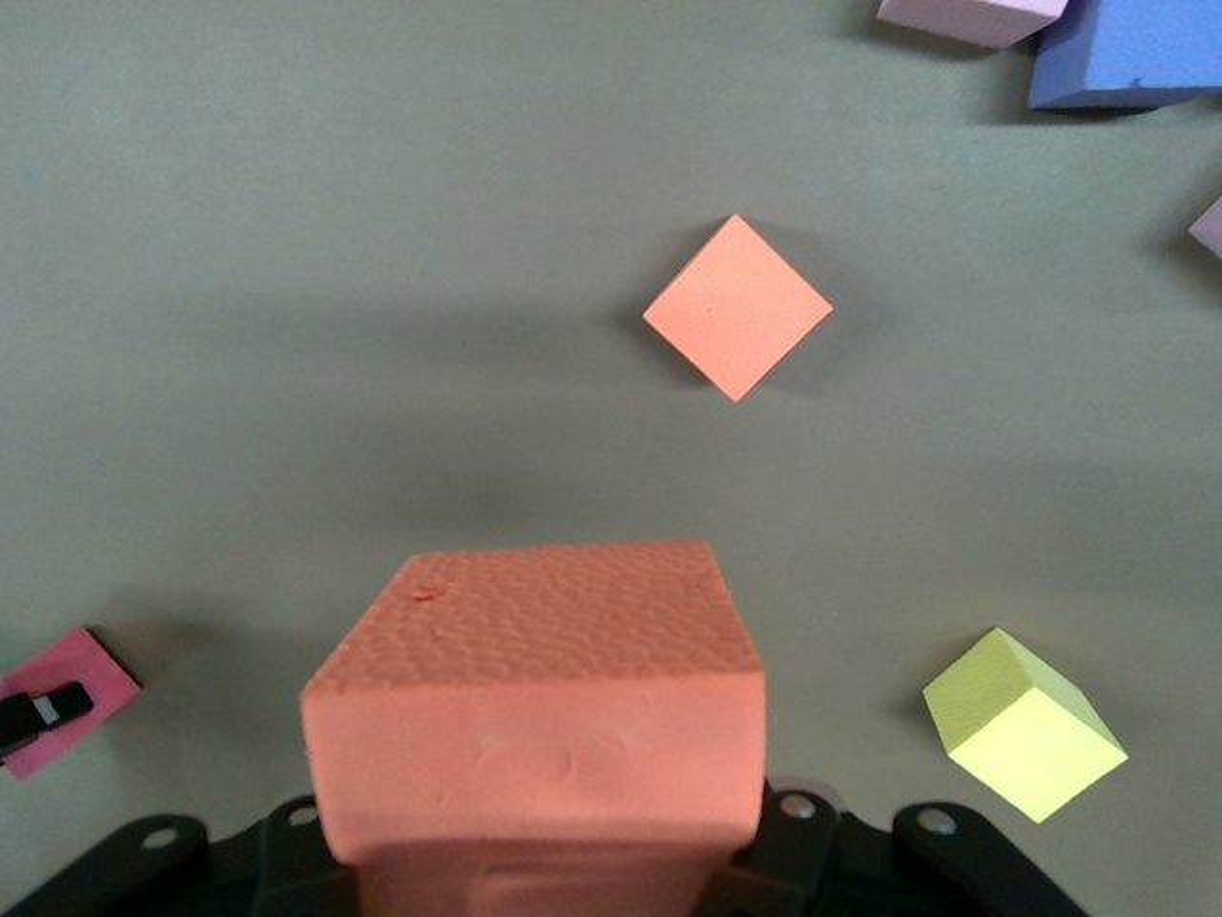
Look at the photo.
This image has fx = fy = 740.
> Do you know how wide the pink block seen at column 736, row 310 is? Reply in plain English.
Width-wise, the pink block seen at column 736, row 310 comes in at 5.9 cm.
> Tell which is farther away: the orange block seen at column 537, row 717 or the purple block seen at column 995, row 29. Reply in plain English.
Of the orange block seen at column 537, row 717 and the purple block seen at column 995, row 29, the more remote from the camera is the purple block.
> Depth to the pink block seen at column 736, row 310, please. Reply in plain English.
The distance from the camera to the pink block seen at column 736, row 310 comes out to 32.3 cm.
